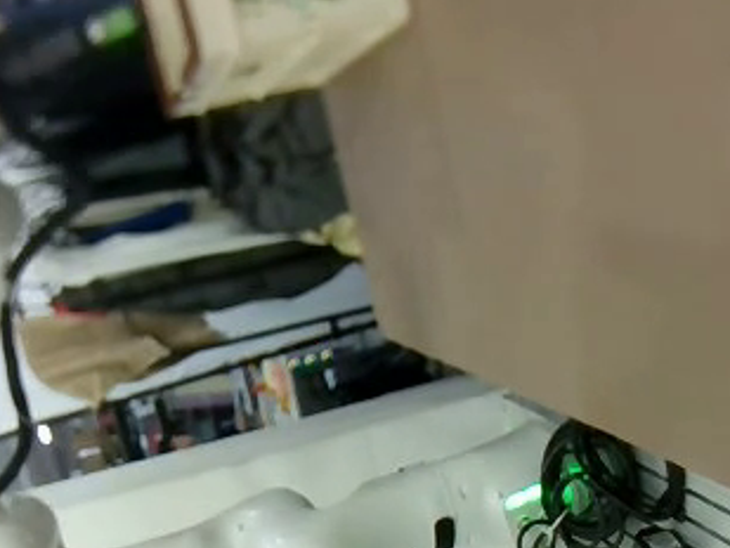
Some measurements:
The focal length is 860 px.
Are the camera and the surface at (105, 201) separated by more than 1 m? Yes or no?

Yes

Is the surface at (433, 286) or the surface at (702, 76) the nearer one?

The surface at (702, 76)

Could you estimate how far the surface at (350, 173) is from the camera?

1.12 m

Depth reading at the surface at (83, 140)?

1.92 m

